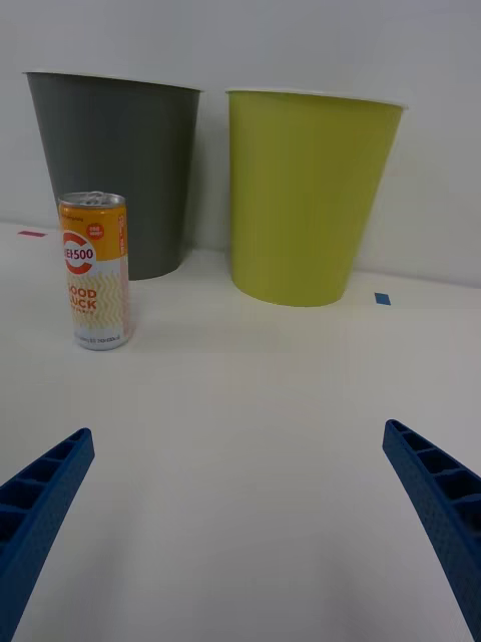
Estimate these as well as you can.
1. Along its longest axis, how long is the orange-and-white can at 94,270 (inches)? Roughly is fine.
About 6 in, I think.
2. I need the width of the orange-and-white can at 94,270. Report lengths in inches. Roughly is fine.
I'd put it at 2 in.
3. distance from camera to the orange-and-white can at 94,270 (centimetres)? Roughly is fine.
32 cm.
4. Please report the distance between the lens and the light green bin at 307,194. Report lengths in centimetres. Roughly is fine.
It's about 42 cm away.
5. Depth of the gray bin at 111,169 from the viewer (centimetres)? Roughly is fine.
Its depth is about 44 cm.
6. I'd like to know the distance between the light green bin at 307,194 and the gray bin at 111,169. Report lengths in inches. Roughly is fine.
Somewhere around 9 in.
